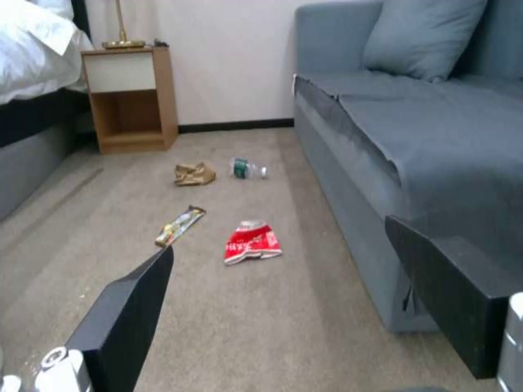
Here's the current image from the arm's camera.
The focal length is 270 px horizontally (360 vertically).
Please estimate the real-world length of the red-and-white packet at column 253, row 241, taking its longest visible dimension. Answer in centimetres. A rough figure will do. 15 centimetres
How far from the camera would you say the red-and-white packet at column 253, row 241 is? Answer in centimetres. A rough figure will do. 78 centimetres
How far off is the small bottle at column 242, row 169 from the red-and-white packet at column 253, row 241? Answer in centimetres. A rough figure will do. 45 centimetres
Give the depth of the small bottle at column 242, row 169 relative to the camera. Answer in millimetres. 1182 millimetres
